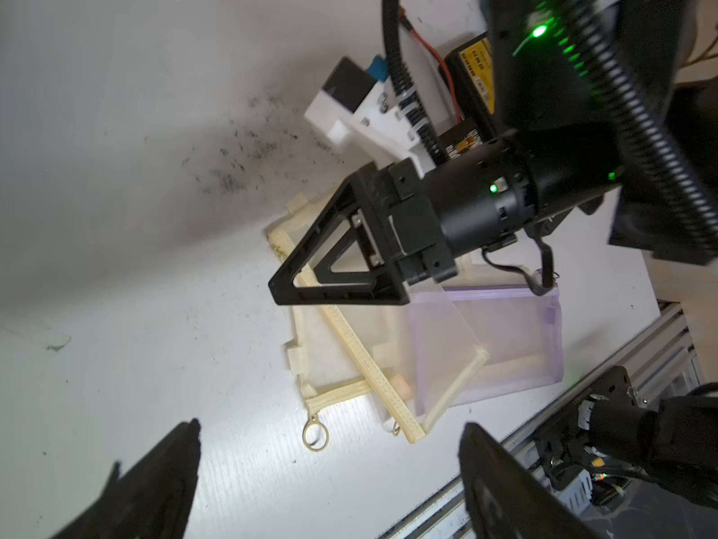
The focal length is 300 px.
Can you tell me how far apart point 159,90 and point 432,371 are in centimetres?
36.1

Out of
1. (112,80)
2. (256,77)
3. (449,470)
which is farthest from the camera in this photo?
(449,470)

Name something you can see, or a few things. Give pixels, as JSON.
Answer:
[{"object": "green LED", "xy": [538, 32]}]

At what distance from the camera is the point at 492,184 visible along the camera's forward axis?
0.561ft

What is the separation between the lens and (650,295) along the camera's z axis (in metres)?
0.537

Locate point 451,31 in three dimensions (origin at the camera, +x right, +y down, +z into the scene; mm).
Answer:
(118, -292, 407)

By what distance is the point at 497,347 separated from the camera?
379 millimetres

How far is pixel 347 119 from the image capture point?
0.715 ft

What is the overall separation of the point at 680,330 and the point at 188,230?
0.769 metres

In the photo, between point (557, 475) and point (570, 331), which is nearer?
point (557, 475)

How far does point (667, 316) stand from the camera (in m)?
0.555

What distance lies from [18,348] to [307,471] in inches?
9.59

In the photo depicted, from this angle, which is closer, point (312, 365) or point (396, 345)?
point (312, 365)

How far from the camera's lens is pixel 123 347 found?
22.0cm

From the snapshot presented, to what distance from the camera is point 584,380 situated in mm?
444

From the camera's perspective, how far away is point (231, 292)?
0.258m

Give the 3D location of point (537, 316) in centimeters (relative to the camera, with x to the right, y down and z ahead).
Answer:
(22.7, 5.7, 41.3)

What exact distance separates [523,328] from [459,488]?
0.627ft
